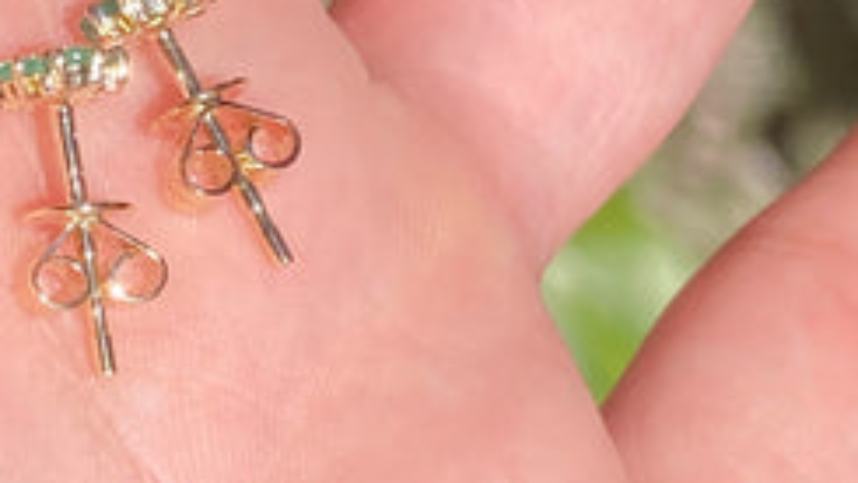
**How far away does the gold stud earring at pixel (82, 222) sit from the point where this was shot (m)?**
0.175

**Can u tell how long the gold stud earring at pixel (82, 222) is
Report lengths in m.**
0.015

